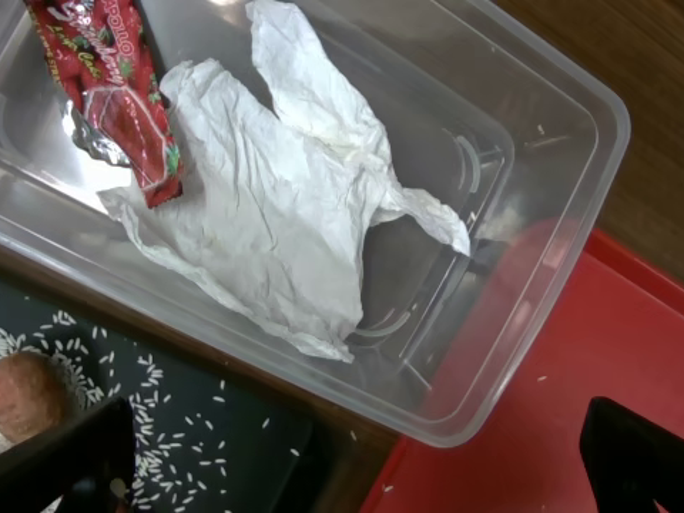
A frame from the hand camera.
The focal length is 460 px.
| camera depth of the red wrapper near (118, 86) (m) | 0.260 |
| viewer distance to the crumpled white napkin near (274, 200) (m) | 0.274 |
| camera range to the point at (251, 433) (m) | 0.297 |
| d(the point at (376, 22), the red wrapper near (118, 86)) (m) | 0.154 |
| nearest pick (the point at (579, 168), the point at (490, 178)) | point at (579, 168) |
| point-to-point distance the crumpled white napkin near (274, 200)–the point at (251, 433) (m) | 0.149 |
| farther from viewpoint the point at (660, 245) vs the point at (218, 174) | point at (660, 245) |
| direct distance the point at (218, 174)–the point at (490, 178) (m) | 0.174 |
